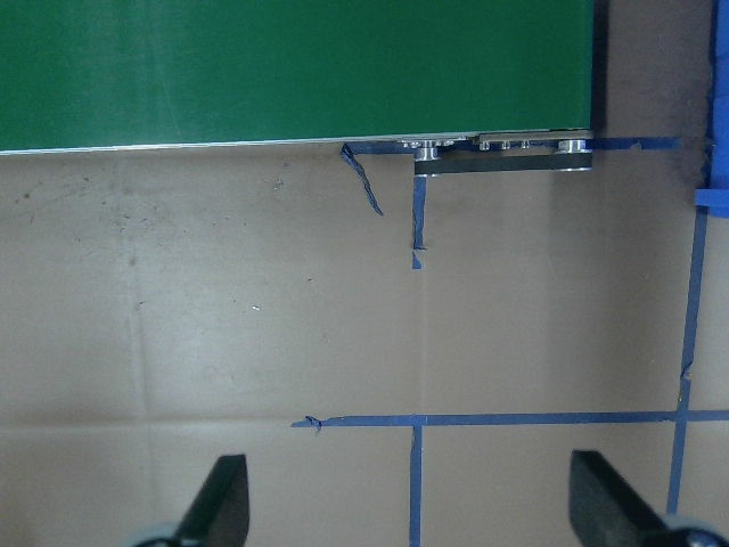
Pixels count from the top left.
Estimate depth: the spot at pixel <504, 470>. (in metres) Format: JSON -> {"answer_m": 0.486}
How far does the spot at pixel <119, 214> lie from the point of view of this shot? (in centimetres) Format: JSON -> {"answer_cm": 44.8}
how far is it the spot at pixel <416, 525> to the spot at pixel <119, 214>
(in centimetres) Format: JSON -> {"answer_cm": 38.7}
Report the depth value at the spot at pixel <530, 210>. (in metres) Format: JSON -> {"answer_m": 0.446}
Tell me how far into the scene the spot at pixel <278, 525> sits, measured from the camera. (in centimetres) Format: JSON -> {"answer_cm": 49.6}
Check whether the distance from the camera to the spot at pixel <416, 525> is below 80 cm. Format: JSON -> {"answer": true}
